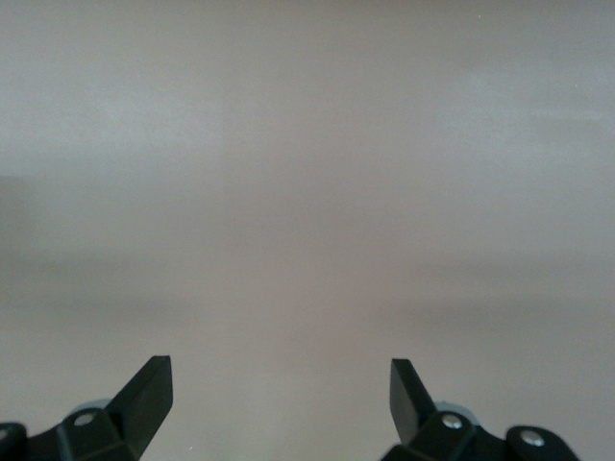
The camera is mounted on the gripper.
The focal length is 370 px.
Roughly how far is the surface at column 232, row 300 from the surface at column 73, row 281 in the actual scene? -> 25.7 cm
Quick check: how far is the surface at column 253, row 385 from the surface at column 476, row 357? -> 36.4 cm
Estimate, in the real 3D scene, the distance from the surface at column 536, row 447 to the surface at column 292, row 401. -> 57.4 cm
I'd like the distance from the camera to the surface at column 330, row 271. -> 57.7 cm
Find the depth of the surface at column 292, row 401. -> 61.2 cm
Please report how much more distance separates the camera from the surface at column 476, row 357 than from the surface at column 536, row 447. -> 50.0 cm
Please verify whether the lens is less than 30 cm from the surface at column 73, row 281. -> nope
